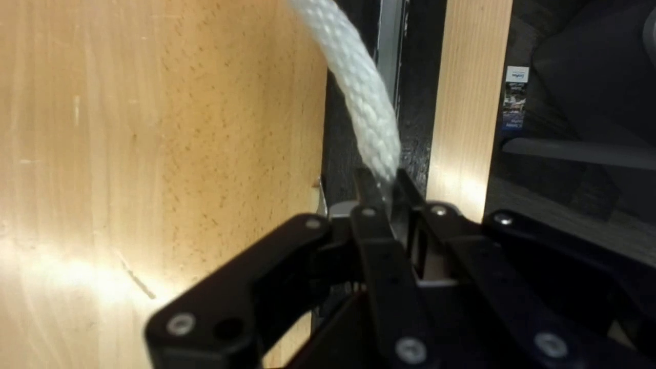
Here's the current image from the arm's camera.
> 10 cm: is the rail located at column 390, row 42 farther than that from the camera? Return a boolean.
True
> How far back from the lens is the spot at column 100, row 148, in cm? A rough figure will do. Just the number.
24
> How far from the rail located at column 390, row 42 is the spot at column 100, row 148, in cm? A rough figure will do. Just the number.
19
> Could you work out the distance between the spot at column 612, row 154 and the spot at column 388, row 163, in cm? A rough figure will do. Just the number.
112
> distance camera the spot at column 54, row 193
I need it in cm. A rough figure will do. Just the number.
24
